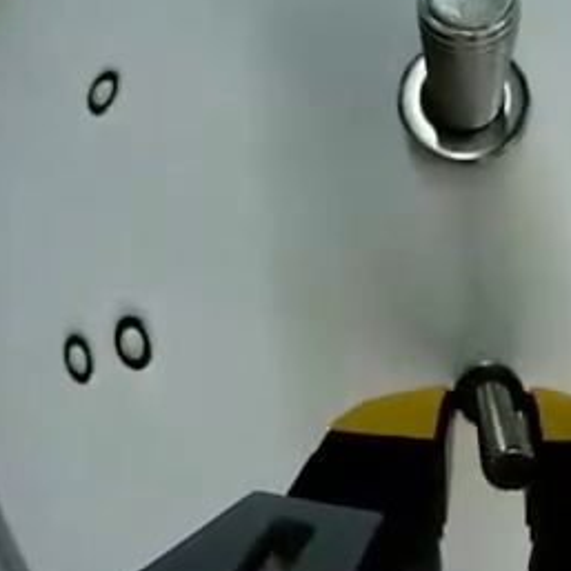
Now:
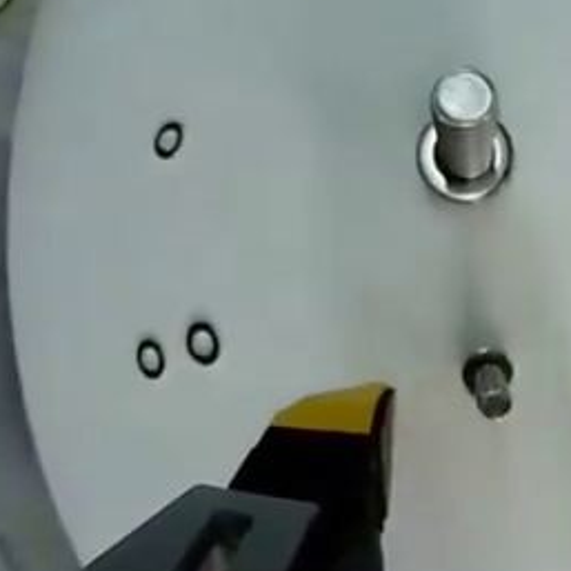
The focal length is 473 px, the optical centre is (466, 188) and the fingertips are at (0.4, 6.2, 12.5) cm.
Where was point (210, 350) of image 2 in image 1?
[141, 351]
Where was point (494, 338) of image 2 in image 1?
[497, 339]
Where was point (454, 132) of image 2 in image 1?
[457, 58]
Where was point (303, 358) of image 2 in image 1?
[250, 367]
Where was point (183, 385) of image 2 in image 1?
[112, 393]
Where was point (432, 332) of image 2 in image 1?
[416, 332]
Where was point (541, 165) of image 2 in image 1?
[557, 121]
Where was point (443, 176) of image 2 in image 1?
[434, 129]
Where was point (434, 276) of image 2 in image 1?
[420, 260]
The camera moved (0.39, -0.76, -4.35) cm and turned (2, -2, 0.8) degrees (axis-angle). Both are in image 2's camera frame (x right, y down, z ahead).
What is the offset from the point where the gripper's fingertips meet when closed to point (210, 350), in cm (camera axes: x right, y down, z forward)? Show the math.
In image 1: (141, 351)
Lens distortion: too large to triangulate
Estimated depth ≈ 17.3 cm
Right of the camera ≈ -11.0 cm
Down from the camera ≈ 6.9 cm
Offset = (right, down, depth) − fingertips = (-11.0, 6.9, 17.3) − (0.4, 6.2, 12.5) = (-11.4, 0.7, 4.8) cm
Would closing now pinch that exact spot? no
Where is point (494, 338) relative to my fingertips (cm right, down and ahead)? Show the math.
In image 1: (497, 339)
Lens distortion: small
Without the rotation = (497, 339) rotated by (-2, 2, -0.8) degrees = (516, 357)
Parallax in x = 516 − 494 = 22 px
Pixels from centre = 516 − 466 = 50 px
Depth = (focal length × move right − pixels from centre × move ahead) ÷ parallax = (473 × 0.39 − 50 × (-4.35)) ÷ 22 = (184.47 − (-217.5)) ÷ 22 = 401.97 ÷ 22 = 18.3 cm
Right of the camera ≈ 1.1 cm
Down from the camera ≈ 6.0 cm
Offset = (right, down, depth) − fingertips = (1.1, 6.0, 18.3) − (0.4, 6.2, 12.5) = (0.7, -0.2, 5.8) cm
Would closing now pinch that exact spot? no
